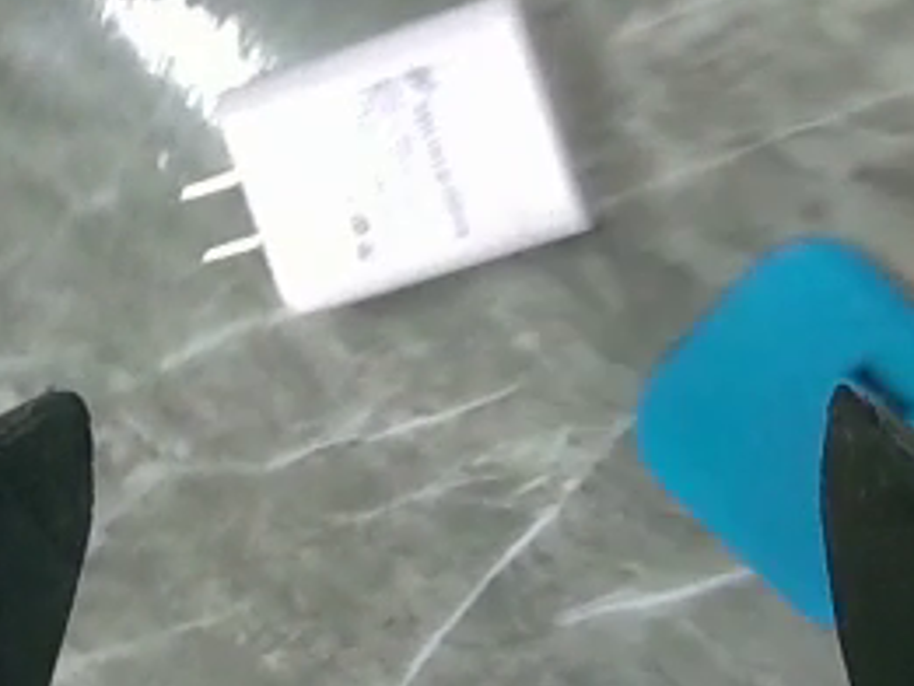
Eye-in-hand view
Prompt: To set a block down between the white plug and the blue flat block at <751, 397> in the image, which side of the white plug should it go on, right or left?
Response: right

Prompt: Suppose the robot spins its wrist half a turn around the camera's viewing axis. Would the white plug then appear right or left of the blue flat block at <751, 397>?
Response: right

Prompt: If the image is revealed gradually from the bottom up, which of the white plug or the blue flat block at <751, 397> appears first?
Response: the blue flat block

